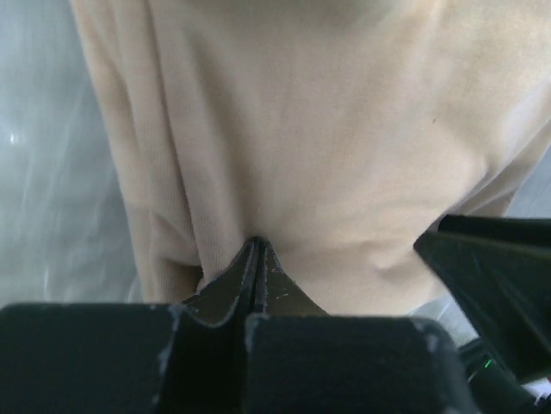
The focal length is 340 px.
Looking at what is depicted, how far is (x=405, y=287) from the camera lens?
204 millimetres

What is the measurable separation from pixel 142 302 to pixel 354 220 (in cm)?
10.3

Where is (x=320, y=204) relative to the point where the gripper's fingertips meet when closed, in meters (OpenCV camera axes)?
(0.026, -0.020, 0.000)

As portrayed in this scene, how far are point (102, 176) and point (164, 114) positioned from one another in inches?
1.19

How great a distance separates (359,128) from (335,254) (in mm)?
62

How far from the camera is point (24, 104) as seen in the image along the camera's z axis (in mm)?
95

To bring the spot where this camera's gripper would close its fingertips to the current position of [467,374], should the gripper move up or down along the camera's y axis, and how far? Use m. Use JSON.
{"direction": "down", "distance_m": 0.179}

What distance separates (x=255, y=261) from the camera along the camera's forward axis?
11.6 cm

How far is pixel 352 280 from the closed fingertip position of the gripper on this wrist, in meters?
0.06

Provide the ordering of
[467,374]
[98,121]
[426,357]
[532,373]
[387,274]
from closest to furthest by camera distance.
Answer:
[426,357] → [98,121] → [532,373] → [387,274] → [467,374]

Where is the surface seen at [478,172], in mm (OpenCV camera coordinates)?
(115, -20, 188)

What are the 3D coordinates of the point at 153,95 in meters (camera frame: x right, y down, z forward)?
(-0.038, -0.036, 0.105)

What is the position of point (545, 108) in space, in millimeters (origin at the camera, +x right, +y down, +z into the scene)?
(157, -58, 193)

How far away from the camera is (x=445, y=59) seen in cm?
15.2

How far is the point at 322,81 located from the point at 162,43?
60 mm

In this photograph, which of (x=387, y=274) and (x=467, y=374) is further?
(x=467, y=374)

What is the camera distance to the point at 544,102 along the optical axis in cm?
19.0

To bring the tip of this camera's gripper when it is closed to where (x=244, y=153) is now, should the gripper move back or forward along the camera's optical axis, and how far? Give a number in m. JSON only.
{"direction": "back", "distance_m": 0.022}

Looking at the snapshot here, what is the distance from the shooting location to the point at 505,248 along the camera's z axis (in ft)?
0.50

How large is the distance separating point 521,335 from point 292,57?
0.523ft

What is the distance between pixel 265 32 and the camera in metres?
0.11

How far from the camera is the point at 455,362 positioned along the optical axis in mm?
31

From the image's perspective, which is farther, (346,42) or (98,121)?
(346,42)

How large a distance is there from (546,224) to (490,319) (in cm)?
5.7

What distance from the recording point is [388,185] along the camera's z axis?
0.16 meters

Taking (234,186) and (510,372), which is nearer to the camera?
(234,186)

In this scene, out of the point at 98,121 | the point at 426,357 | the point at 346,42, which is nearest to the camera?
the point at 426,357
